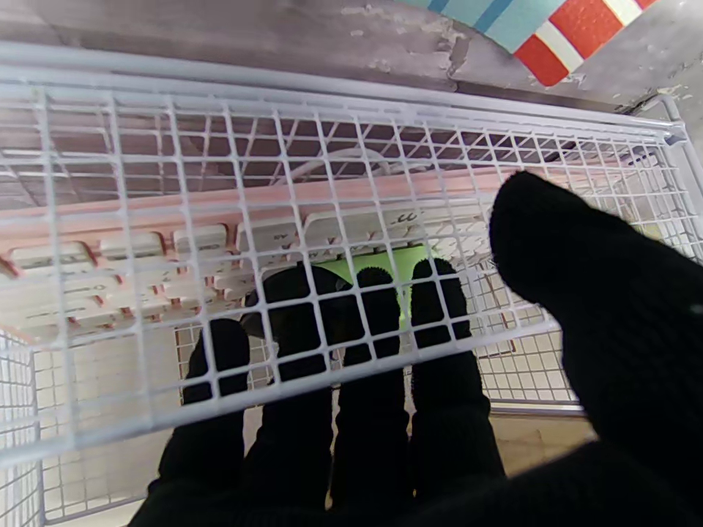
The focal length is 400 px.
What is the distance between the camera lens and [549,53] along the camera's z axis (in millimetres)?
124

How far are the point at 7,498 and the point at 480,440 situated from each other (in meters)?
0.317

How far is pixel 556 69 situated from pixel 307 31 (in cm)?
8.1

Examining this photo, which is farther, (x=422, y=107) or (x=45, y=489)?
(x=45, y=489)

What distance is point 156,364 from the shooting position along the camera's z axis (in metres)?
0.313

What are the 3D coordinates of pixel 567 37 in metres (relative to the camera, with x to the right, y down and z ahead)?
(0.067, -0.069, 0.118)

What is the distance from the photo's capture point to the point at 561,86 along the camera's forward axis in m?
0.187

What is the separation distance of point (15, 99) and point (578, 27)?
15.0cm

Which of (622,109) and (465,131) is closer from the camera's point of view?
(465,131)

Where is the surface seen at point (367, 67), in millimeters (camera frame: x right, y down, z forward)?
(6, -73, 149)

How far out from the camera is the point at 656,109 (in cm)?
21.9

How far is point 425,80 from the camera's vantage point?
0.161 m

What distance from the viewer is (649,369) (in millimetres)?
49

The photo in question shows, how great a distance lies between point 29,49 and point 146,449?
0.283m

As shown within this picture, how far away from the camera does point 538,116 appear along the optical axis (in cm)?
16.5

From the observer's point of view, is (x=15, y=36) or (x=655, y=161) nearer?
(x=15, y=36)

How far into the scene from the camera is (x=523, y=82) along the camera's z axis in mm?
177
